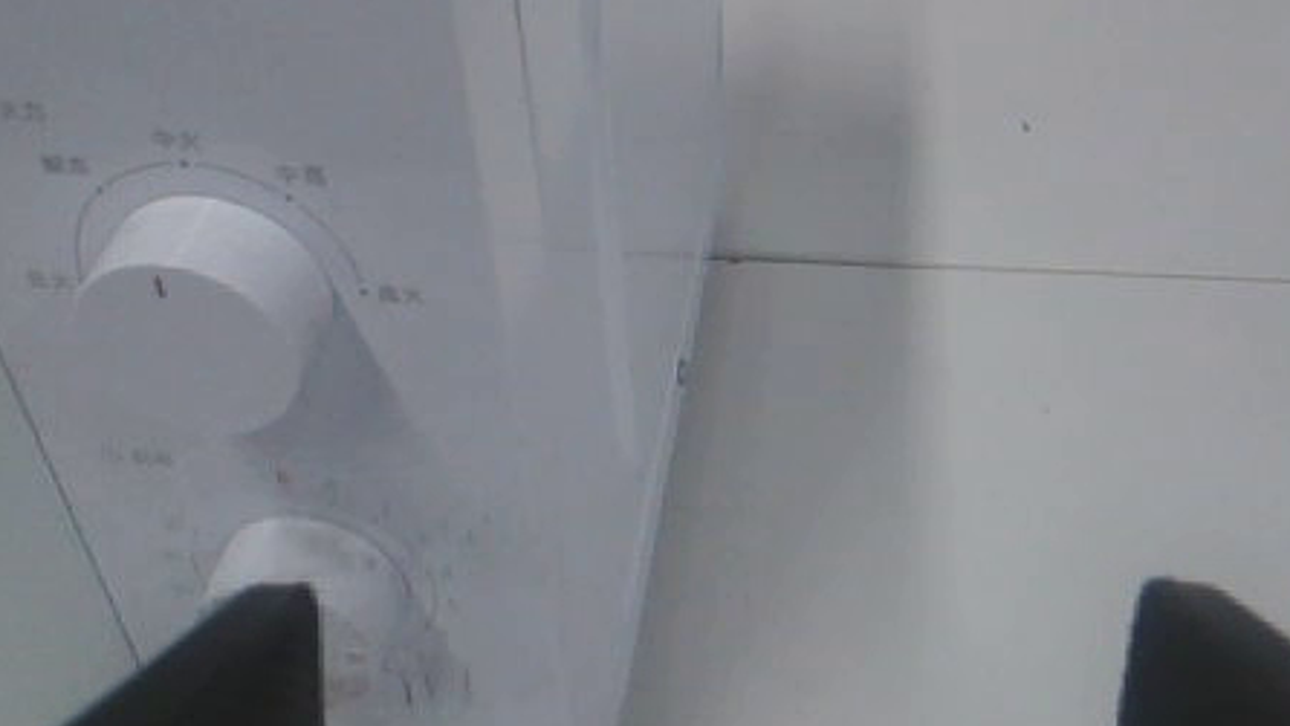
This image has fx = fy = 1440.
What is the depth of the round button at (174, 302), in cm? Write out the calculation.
Real size ≈ 3.5 cm
Endpoints: (93, 266), (307, 361)
Apparent size = √((307 − 93)² + (361 − 266)²) = 234 px
Distance = focal length × real size ÷ apparent size = 1440 × 3.5 ÷ 234 = 21.5 cm
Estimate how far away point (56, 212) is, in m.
0.235
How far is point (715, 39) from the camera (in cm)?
52.1
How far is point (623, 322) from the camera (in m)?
0.348
